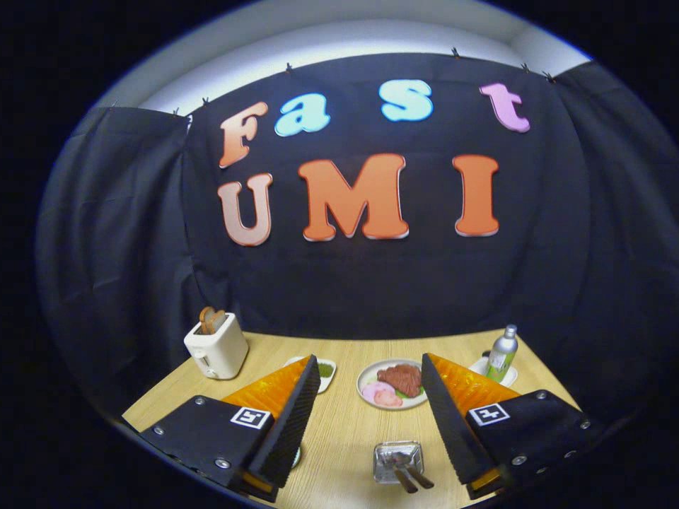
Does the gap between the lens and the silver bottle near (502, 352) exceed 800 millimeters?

no

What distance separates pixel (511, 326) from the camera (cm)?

39 centimeters

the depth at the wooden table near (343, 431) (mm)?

357 millimeters

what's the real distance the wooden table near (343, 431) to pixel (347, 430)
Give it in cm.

1 centimeter

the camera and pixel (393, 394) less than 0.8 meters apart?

yes

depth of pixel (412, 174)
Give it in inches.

27 inches

